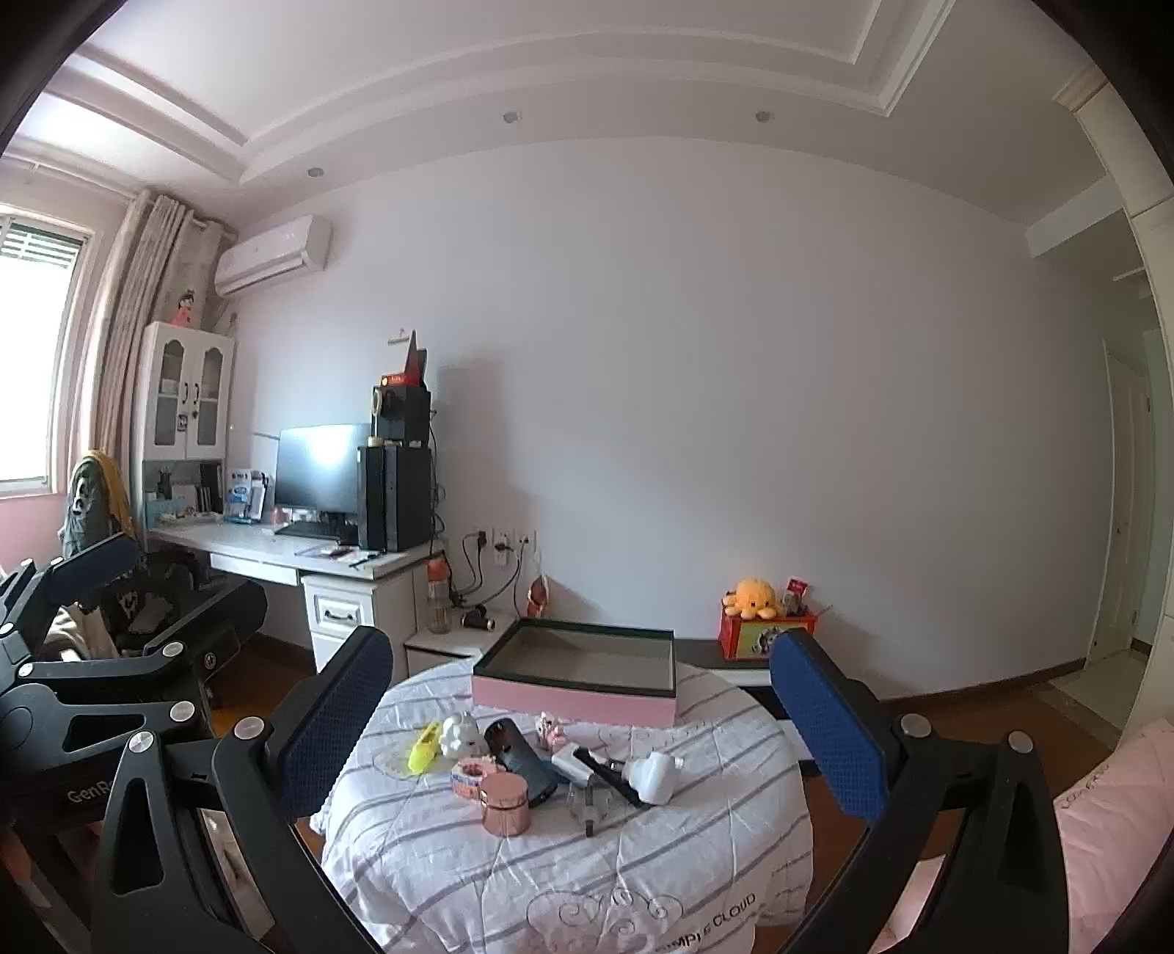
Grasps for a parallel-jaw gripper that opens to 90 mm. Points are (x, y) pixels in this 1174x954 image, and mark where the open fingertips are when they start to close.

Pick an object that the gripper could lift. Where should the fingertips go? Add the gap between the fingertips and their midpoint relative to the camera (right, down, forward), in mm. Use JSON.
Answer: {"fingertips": [[470, 811], [541, 795]], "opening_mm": 69, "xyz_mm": [-67, 282, 353]}

